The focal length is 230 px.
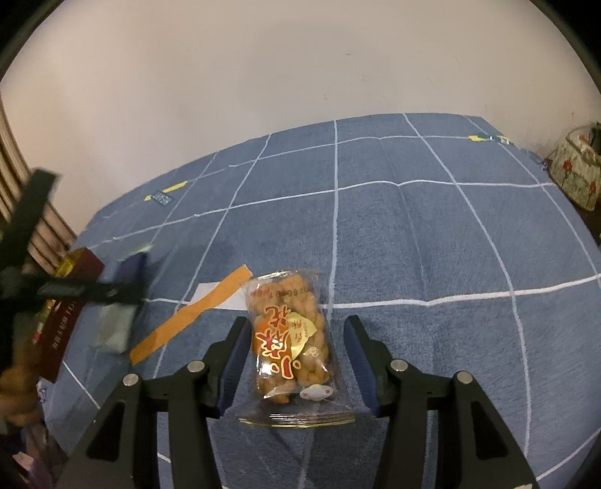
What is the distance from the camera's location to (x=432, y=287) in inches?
4.87

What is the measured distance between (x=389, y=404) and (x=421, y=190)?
7.24 inches

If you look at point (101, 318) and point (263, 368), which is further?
point (101, 318)

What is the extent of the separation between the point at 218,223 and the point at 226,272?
8.0cm

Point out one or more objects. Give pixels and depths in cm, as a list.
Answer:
- orange strip (187, 312): 17.0 cm
- white card (235, 301): 16.3 cm
- blue grid-patterned cloth (431, 245): 14.3 cm

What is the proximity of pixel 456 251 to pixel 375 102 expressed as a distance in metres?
0.330

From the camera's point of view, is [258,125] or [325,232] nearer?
[325,232]

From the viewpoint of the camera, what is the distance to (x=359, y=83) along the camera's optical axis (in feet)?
0.982

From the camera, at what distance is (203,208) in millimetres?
281

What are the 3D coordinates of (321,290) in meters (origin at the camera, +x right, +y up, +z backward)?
(0.016, -0.019, -0.148)

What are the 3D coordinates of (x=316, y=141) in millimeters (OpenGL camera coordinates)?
(30, 177, -314)

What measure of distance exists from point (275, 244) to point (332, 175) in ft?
0.349

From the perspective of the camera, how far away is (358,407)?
0.312 ft

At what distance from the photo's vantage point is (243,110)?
36.8cm

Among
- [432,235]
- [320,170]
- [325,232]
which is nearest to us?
[432,235]

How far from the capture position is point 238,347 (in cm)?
9.2

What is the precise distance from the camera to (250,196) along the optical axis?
0.258m

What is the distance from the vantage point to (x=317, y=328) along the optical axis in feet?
0.372
